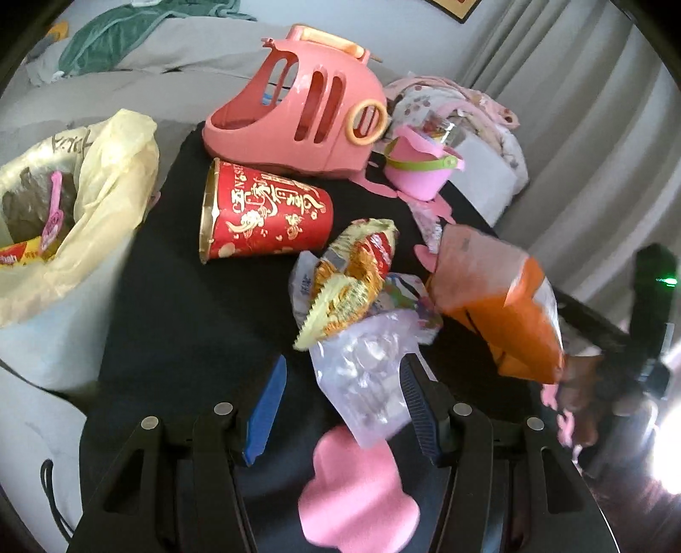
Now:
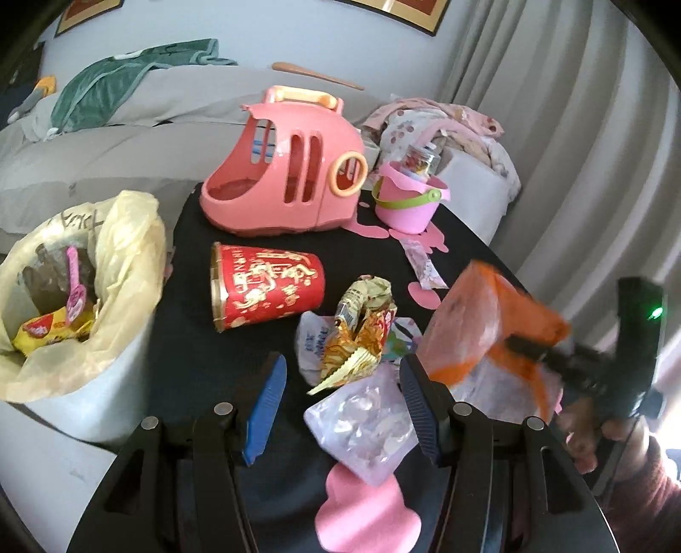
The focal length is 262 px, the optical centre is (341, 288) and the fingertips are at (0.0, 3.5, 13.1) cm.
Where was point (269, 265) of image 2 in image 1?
[273, 188]
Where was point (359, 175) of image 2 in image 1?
[376, 126]
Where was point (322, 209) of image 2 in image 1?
[332, 155]
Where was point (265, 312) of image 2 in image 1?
[261, 242]
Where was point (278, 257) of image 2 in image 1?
[284, 182]
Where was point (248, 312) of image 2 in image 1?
[241, 239]
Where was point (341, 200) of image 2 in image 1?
[354, 148]
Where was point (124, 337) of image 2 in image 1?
[93, 257]
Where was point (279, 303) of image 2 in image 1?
[278, 234]
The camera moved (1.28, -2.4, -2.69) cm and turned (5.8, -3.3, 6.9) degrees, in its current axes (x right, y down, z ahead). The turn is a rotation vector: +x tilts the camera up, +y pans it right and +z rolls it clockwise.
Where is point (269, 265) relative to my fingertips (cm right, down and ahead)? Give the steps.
In image 1: (273, 188)
Lens distortion: too large to triangulate
Estimated depth ≈ 18.3 cm
Right of the camera ≈ -5.2 cm
Down from the camera ≈ -1.7 cm
Offset = (right, down, depth) - fingertips = (-5.2, -1.7, 18.3) - (0.0, 3.5, 13.1) = (-5.2, -5.2, 5.2) cm
Between the fingers? no
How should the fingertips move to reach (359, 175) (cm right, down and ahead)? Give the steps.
In image 1: (376, 126)
Lens distortion: too large to triangulate
Estimated depth ≈ 29.8 cm
Right of the camera ≈ 2.2 cm
Down from the camera ≈ -13.8 cm
Offset = (right, down, depth) - fingertips = (2.2, -13.8, 29.8) - (0.0, 3.5, 13.1) = (2.2, -17.3, 16.7) cm
Between the fingers? no
